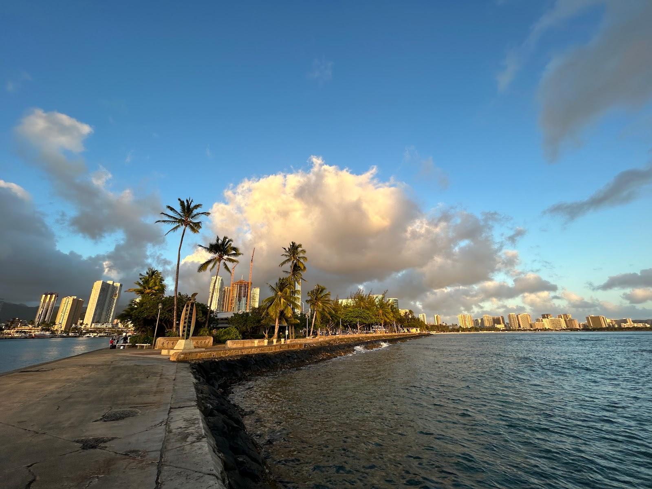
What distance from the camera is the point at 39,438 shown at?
5.80 m

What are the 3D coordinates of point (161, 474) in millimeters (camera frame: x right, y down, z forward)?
(-2381, 3323, 4301)

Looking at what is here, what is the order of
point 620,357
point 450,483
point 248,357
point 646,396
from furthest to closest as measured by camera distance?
point 620,357 > point 248,357 > point 646,396 > point 450,483

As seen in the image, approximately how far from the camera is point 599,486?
7.90 meters

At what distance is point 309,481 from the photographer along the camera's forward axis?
301 inches

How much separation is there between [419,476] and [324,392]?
36.0ft

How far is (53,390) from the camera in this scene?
10156 mm

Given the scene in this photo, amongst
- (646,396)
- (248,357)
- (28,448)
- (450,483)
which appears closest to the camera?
(28,448)

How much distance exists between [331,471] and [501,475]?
472 cm

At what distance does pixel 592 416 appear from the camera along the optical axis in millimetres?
14227

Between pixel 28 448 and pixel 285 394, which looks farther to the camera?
pixel 285 394

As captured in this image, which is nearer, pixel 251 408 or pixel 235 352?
pixel 251 408

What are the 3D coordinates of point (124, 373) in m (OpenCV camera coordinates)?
(-9.33, 5.99, 13.78)

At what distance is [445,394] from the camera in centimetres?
1803

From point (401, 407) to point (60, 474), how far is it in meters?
13.9

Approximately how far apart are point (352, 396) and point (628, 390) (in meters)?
19.9

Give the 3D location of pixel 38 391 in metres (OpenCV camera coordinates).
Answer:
(-9.47, 4.86, 9.82)

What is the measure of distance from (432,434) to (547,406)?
357 inches

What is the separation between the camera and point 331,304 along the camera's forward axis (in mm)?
77625

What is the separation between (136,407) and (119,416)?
3.12 feet

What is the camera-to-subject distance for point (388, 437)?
1077 centimetres

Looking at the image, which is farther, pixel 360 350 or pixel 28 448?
pixel 360 350

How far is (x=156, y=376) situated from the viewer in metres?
13.5
